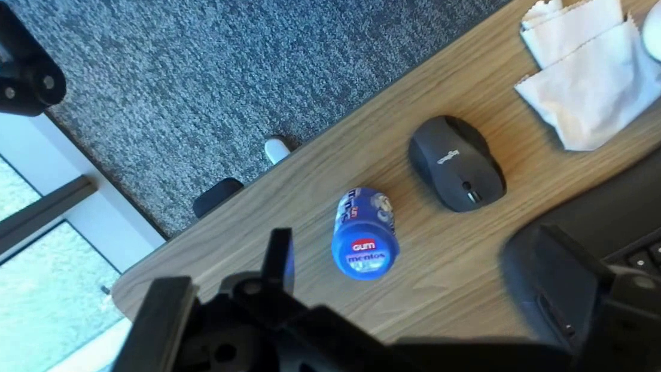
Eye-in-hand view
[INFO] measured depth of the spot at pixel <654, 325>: 9.0 cm
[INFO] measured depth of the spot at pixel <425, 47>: 108.7 cm
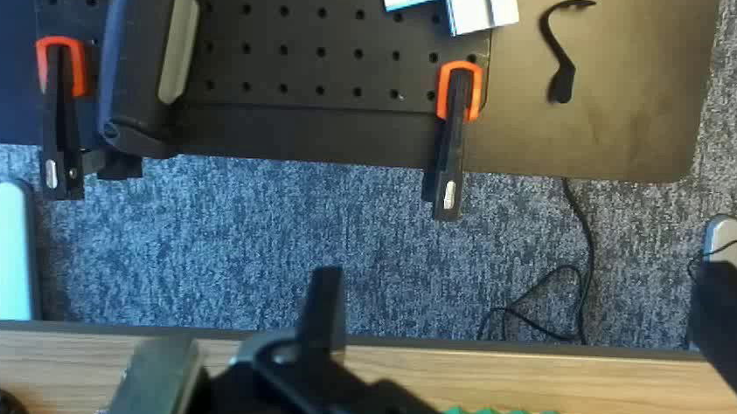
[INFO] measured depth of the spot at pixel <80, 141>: 46.0 cm
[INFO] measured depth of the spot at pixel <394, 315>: 124.9 cm
